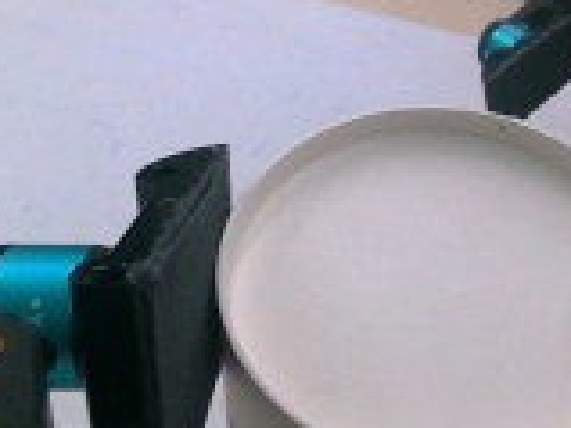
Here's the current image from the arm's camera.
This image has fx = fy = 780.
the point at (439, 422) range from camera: 7.0 cm
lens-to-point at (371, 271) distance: 8.0 cm
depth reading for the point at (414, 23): 52.9 cm
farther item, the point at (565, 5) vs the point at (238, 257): the point at (565, 5)
